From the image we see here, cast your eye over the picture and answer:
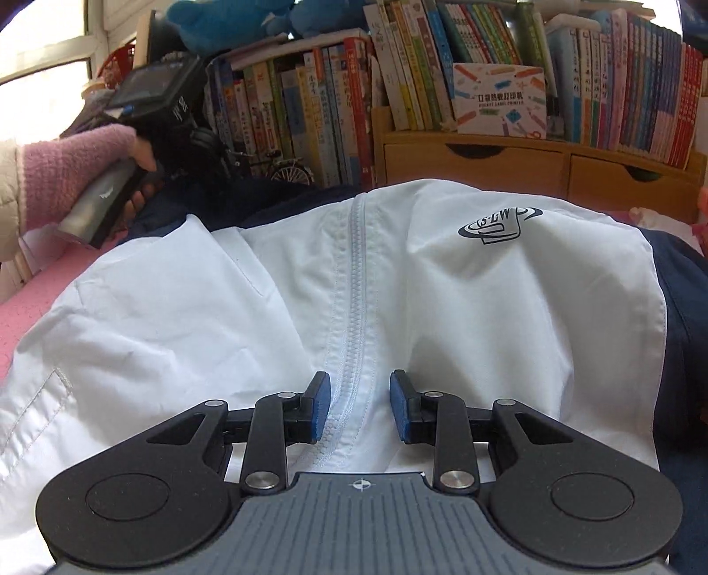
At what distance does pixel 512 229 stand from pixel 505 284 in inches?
1.05

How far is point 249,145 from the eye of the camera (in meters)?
0.435

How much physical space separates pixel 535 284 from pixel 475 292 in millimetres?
25

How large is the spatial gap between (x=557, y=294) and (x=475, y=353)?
0.138ft

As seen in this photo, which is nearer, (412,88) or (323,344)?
(323,344)

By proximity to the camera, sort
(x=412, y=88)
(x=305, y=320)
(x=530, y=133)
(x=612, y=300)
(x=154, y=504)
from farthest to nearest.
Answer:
(x=412, y=88)
(x=530, y=133)
(x=305, y=320)
(x=612, y=300)
(x=154, y=504)

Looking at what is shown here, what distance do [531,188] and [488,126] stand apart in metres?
0.092

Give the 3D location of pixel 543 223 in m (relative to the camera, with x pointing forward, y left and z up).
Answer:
(0.122, -0.077, 0.035)

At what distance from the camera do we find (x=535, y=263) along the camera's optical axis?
0.399ft

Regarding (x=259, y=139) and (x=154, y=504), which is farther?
(x=259, y=139)

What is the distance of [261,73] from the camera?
1.212 feet

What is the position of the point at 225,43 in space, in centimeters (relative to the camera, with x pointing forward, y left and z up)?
(33.9, 19.9, 38.3)

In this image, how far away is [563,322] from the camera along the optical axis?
11.3cm

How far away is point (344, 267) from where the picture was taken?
6.76 inches

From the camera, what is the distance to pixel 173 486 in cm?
4.9

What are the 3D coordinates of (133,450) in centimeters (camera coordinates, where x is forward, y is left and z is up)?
(5.6, 5.1, -3.2)

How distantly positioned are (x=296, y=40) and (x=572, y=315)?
0.470 metres

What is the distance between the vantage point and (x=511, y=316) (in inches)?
4.64

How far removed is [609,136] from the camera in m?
0.299

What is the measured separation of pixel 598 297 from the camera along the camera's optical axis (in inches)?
4.08

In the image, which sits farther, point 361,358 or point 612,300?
point 361,358

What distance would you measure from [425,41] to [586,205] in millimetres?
299

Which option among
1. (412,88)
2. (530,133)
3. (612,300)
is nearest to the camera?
(612,300)
